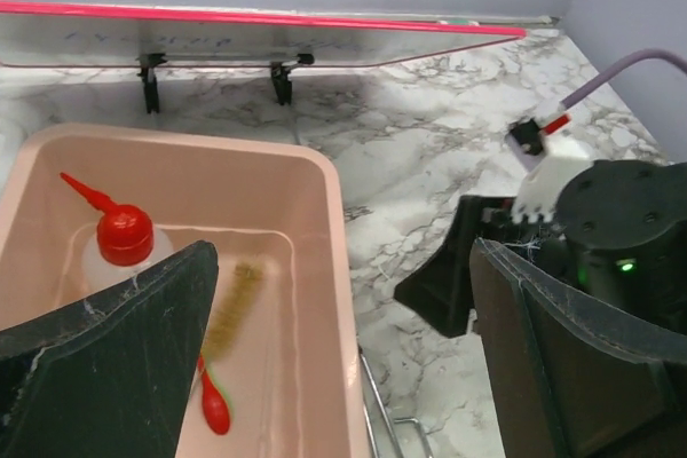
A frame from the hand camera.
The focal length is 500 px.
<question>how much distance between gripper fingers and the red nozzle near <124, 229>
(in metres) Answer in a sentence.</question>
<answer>From the end effector fingertips to the red nozzle near <124, 229> it is 0.211 m.</answer>
